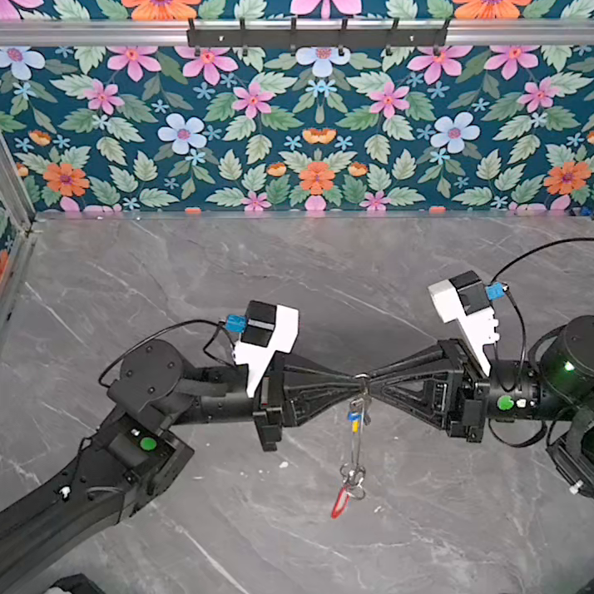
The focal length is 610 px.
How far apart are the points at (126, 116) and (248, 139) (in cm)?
22.1
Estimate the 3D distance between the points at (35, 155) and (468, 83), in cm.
80.5
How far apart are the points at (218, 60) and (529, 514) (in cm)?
84.5
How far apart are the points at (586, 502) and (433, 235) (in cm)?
54.2
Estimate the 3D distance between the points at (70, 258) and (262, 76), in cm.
50.9
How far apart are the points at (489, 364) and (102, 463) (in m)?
0.372
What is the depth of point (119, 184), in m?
1.210
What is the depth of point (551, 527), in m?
0.855
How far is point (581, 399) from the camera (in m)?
0.537
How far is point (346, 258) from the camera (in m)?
1.165
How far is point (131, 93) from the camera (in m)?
1.045
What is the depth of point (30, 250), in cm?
120.1
